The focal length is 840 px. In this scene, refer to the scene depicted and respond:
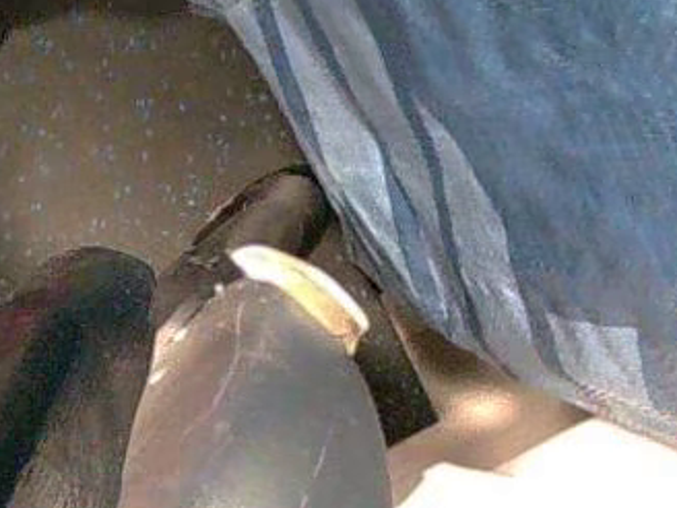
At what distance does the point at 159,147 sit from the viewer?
1.969 ft

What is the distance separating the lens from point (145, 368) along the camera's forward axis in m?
0.100

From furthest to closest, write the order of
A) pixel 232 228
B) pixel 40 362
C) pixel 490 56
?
pixel 232 228, pixel 490 56, pixel 40 362

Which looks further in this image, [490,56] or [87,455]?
[490,56]

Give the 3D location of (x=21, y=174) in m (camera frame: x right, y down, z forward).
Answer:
(-0.230, -0.058, 0.598)

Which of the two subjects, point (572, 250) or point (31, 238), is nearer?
point (572, 250)

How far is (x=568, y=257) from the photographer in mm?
223

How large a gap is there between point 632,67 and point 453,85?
66mm

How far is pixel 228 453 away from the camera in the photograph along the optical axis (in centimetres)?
14.6

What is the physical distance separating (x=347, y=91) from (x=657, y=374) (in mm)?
146

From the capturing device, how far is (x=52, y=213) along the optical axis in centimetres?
60.5

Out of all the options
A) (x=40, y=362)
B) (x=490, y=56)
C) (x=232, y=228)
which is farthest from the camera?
(x=232, y=228)

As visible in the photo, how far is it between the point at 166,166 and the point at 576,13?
47.2 cm

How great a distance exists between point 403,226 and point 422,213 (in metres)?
0.032

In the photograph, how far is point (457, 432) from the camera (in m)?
0.671

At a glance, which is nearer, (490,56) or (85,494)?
(85,494)

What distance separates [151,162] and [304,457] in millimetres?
474

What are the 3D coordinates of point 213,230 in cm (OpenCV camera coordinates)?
(-8.5, -1.6, 56.6)

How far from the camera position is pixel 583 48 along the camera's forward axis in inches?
6.60

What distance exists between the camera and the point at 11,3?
574 millimetres

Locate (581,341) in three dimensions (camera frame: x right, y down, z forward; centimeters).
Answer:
(7.2, 2.6, 25.2)

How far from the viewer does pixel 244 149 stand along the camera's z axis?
60.3 cm
